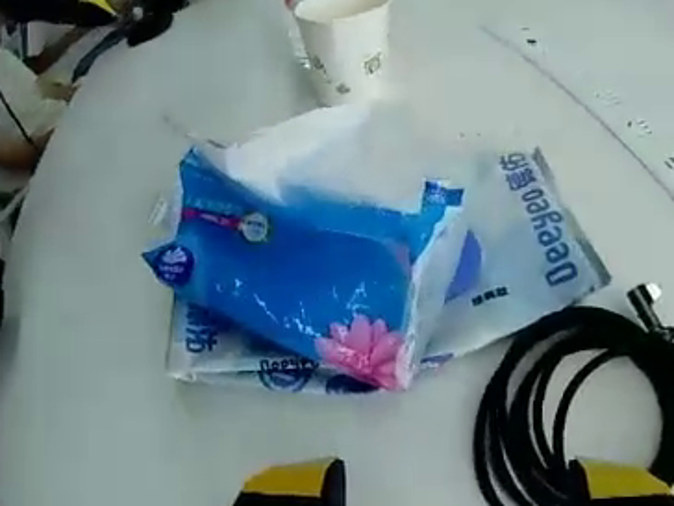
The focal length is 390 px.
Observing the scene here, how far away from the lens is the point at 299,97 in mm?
332

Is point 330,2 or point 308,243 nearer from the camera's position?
point 308,243

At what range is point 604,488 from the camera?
6.6 centimetres

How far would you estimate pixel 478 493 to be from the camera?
0.140m

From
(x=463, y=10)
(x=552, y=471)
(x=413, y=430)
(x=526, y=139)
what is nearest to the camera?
(x=552, y=471)

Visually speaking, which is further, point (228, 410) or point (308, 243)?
point (228, 410)

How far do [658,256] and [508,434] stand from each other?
0.148 meters

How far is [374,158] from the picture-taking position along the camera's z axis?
0.143 metres

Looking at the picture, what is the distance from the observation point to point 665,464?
11.2 cm

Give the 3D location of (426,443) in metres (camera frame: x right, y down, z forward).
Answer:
(0.037, 0.086, 0.158)

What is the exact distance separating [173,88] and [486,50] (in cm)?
34.7

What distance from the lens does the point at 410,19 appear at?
402 millimetres

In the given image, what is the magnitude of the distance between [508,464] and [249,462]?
0.122 metres

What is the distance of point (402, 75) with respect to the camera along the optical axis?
324 mm

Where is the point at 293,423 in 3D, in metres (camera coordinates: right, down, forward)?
(-0.024, 0.080, 0.177)

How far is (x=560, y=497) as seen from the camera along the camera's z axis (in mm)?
121

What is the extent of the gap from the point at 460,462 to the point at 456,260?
0.092m

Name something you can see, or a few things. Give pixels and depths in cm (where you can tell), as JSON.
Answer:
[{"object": "tissue packs", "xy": [313, 273], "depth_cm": 16.1}, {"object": "white power strip", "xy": [610, 115], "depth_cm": 25.4}, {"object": "cup", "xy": [347, 37], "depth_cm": 23.7}, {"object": "coiled cable", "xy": [591, 403]}]
